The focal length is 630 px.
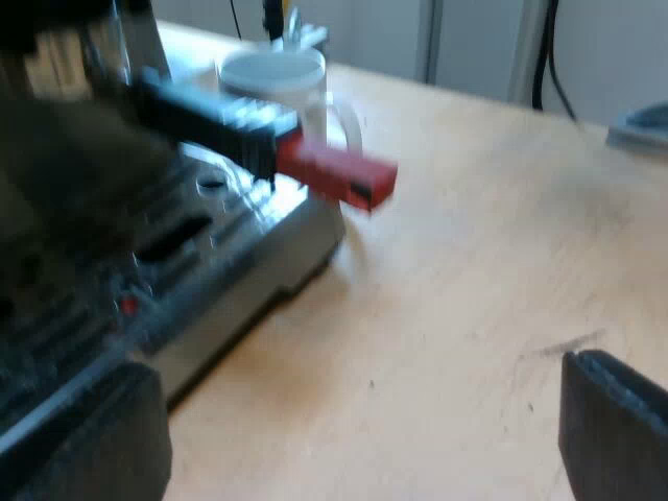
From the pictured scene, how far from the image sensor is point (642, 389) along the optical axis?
0.100m

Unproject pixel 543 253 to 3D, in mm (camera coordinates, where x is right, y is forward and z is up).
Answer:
(142, 451, 9)

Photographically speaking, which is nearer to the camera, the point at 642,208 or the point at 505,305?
the point at 505,305

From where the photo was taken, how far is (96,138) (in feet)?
1.294

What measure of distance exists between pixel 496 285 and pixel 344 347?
117mm

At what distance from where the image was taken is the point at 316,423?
1.090 ft

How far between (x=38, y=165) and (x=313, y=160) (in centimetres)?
20.1

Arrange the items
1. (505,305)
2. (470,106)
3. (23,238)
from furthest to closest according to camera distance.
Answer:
(470,106), (505,305), (23,238)

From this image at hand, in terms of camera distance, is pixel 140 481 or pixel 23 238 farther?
pixel 23 238

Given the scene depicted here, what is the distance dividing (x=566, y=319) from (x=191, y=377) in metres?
0.229

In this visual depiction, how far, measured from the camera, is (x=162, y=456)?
0.122 m

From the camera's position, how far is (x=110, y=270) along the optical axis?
0.341 meters

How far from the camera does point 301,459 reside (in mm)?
315

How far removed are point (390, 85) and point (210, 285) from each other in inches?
16.57

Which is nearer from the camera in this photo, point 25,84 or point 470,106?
point 25,84

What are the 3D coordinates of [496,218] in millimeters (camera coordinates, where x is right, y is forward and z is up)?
(118, 485, 36)

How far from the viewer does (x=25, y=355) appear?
29.1cm

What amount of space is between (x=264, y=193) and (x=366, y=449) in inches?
6.82

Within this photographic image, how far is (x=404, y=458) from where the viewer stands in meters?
0.316

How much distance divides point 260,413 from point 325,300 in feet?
0.317

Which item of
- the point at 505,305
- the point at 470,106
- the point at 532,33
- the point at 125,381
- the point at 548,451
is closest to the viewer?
the point at 125,381

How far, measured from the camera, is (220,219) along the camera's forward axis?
1.244ft

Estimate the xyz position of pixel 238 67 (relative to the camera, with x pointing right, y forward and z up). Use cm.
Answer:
(-8.1, 49.3, 15.4)
